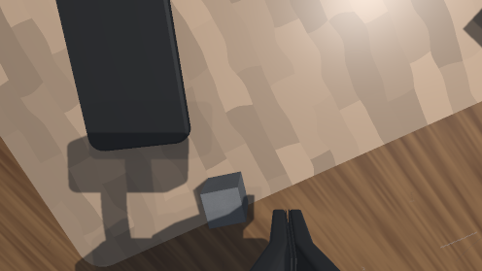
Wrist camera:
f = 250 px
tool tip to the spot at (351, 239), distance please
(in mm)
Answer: 96 mm.
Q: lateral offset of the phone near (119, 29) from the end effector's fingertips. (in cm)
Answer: 10.3 cm left.
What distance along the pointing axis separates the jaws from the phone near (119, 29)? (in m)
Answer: 0.047 m.
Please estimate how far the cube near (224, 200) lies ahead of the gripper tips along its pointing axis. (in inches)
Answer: 1.2 in.
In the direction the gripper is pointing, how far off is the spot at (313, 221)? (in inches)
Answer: 2.3 in.
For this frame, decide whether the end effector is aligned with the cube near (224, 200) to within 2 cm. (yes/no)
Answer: No.
